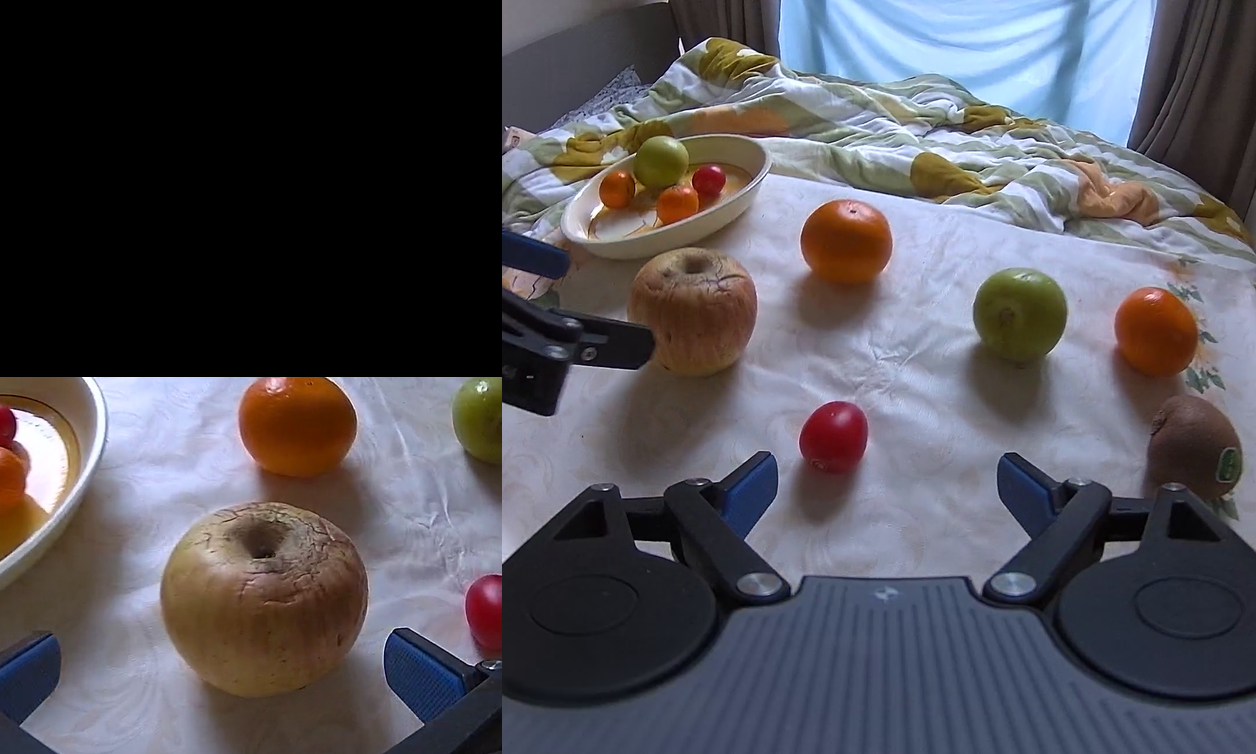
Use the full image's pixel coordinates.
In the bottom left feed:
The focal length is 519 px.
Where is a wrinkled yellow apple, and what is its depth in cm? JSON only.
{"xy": [262, 597], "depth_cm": 15.0}
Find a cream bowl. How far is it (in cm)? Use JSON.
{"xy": [81, 420], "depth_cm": 26.5}
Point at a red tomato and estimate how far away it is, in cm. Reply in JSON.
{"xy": [499, 612], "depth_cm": 18.4}
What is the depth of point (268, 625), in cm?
14.9
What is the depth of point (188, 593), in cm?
16.0
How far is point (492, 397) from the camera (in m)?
0.238
